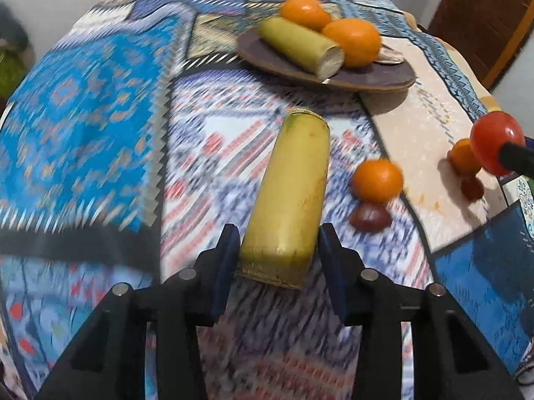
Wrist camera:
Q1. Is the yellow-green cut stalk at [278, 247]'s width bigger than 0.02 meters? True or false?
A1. True

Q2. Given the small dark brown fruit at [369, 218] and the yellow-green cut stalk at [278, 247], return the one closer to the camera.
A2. The yellow-green cut stalk

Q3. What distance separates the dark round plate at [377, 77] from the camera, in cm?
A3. 21.4 centimeters

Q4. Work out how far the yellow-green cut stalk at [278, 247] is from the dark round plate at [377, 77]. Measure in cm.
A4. 20.0 centimeters

